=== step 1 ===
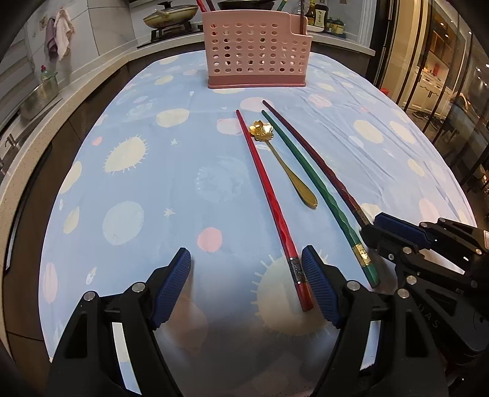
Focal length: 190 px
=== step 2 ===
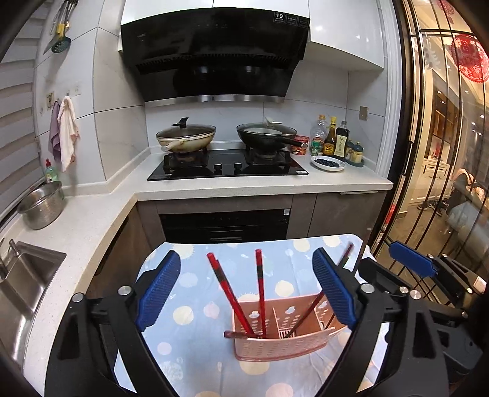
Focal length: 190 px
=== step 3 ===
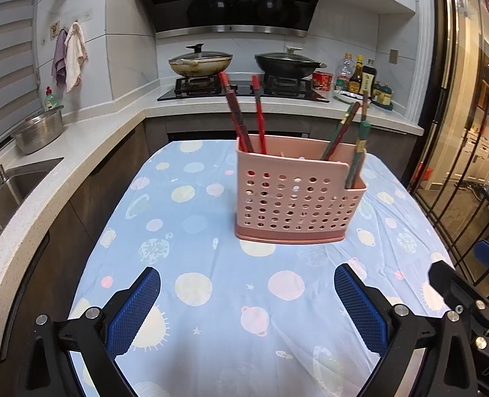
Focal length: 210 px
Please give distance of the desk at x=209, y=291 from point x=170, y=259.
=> About 7.9 cm
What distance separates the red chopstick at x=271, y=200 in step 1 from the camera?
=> About 15.5 cm
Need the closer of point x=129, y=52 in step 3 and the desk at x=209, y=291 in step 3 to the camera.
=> The desk at x=209, y=291 in step 3
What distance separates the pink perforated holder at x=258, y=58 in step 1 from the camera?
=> About 24.8 cm
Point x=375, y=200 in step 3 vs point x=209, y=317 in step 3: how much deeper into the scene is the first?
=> About 18.5 cm
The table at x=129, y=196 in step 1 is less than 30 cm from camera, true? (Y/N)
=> Y
